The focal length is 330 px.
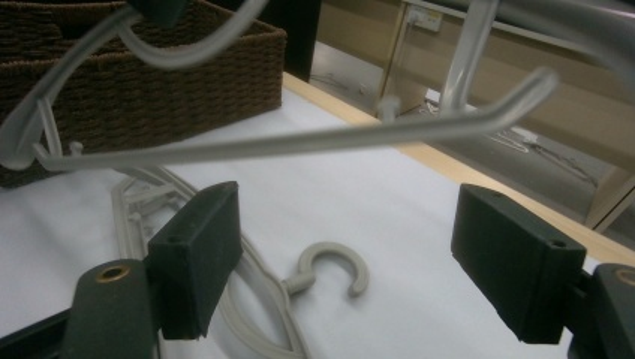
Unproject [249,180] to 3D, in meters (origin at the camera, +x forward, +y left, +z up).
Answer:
(0.394, 0.081, 0.001)

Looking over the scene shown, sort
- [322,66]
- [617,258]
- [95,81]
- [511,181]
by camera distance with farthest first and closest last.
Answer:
1. [322,66]
2. [511,181]
3. [617,258]
4. [95,81]

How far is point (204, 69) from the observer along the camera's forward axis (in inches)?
16.42

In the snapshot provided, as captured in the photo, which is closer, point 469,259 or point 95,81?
point 469,259

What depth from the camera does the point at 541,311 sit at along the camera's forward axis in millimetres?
73

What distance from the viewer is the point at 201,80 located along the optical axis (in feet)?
1.385

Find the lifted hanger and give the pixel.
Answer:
(300, 141)

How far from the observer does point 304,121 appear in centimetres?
52.7

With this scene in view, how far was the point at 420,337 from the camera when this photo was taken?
0.864 feet

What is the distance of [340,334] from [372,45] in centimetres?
179.6

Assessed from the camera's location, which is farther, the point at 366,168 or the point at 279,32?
the point at 279,32

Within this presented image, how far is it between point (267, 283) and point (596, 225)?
5.358 ft

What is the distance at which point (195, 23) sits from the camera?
2.061 feet

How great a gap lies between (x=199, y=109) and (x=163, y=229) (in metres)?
0.402

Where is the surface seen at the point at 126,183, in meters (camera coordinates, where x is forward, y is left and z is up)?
(0.339, 0.199, -0.003)

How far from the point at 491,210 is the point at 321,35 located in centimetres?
216.3

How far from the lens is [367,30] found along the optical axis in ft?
5.850

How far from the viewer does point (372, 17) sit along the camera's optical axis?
5.683ft
